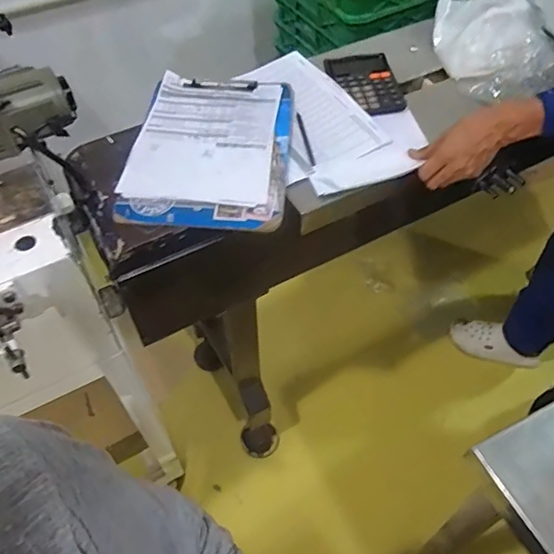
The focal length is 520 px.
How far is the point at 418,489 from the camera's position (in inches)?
54.27

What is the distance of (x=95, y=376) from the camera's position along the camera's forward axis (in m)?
0.854

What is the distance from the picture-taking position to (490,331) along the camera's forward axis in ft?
5.381

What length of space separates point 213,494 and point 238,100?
1045mm

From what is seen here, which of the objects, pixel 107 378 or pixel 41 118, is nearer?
pixel 41 118

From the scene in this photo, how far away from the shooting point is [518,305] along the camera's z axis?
147.0 centimetres

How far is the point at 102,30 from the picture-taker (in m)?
1.620

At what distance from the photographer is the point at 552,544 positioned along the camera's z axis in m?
0.543

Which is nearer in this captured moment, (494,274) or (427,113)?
(427,113)

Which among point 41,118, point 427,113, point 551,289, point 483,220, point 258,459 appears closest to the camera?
point 41,118

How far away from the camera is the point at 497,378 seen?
159.2cm

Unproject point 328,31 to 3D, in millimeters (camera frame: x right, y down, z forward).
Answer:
(136, -653, 1383)

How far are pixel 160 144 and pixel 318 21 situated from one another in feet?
2.584

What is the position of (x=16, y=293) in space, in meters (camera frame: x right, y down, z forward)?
(-0.317, 0.020, 0.634)

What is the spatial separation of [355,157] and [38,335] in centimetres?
54.5

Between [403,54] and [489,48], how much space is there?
162 mm

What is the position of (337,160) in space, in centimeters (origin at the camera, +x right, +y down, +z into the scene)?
(9.7, -18.7, 83.6)

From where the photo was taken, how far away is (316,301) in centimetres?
179.4

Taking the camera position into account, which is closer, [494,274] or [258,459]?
[258,459]

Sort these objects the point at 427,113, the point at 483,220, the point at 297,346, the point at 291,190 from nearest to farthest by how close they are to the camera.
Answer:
the point at 291,190 → the point at 427,113 → the point at 297,346 → the point at 483,220

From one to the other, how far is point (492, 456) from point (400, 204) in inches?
18.30

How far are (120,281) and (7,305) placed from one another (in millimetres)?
172

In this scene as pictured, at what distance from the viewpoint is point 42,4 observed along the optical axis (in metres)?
1.456
